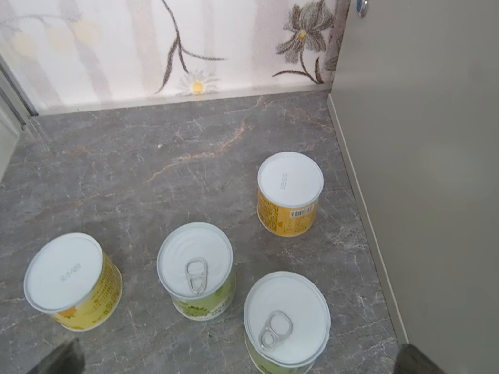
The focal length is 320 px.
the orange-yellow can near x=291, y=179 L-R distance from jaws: right: 71 mm
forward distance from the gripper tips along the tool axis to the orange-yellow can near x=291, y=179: 263 mm
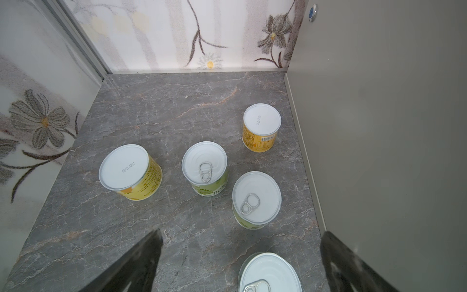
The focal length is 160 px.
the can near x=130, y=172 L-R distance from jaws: left: 170 mm
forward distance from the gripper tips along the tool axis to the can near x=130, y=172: 153 mm
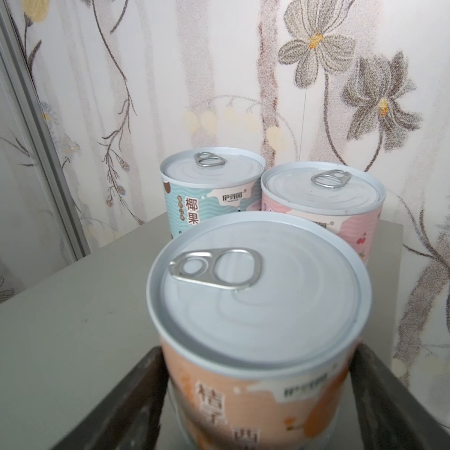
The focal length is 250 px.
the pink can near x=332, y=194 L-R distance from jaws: right: 45 mm
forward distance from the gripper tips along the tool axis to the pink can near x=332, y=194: 75 mm
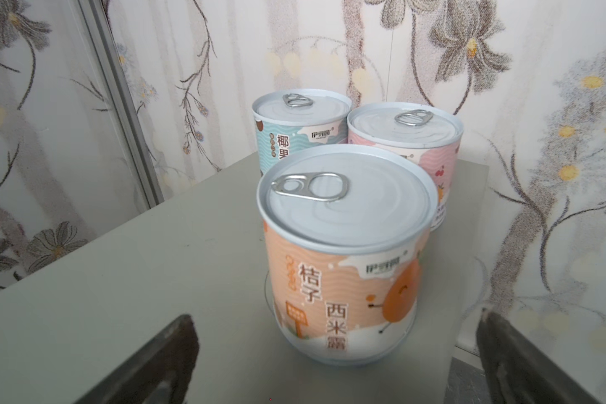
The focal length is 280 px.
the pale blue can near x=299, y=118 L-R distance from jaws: left: 23 mm
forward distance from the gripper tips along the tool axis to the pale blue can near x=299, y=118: 125 mm
